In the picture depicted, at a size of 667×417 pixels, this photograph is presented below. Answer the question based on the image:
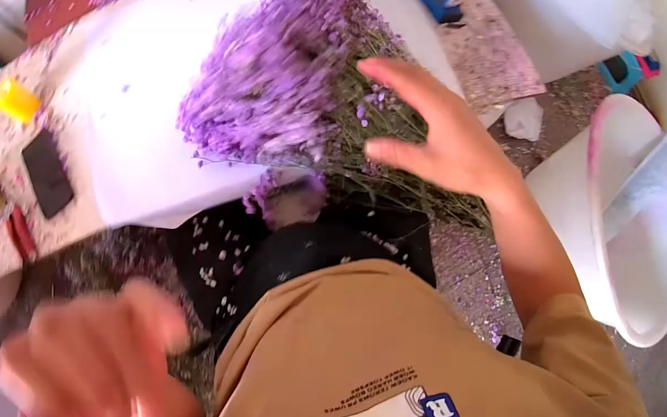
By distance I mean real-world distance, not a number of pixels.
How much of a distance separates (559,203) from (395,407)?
98.1 cm

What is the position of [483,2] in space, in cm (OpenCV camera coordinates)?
(36.1, -47.4, 63.0)

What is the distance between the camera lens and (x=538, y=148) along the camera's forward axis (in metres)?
1.36

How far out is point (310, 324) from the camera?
351mm

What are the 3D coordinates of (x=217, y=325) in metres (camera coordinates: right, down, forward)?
(-0.183, 0.186, 0.501)

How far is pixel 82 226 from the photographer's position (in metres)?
0.43

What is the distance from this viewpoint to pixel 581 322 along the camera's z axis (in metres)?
0.26

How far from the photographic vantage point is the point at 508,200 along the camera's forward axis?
278mm

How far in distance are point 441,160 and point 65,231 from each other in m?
0.55

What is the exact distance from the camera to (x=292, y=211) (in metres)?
0.67

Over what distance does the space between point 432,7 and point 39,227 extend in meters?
0.83

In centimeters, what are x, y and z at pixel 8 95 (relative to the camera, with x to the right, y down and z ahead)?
(-55.0, -21.9, 36.7)

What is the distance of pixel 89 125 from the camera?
1.502 feet

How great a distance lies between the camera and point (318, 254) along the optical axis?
1.470 feet

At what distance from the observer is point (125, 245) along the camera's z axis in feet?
3.08
